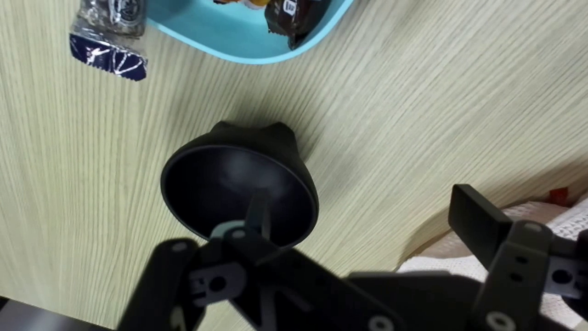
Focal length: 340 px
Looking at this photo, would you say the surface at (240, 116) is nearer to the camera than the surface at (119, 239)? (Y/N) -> Y.
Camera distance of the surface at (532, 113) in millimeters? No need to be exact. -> About 241 mm.
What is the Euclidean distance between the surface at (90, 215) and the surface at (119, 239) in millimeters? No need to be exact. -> About 48 mm.
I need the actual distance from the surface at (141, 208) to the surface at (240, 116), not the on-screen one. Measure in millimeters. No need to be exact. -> About 189 mm.
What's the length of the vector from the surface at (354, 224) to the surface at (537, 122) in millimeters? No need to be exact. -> About 180 mm.
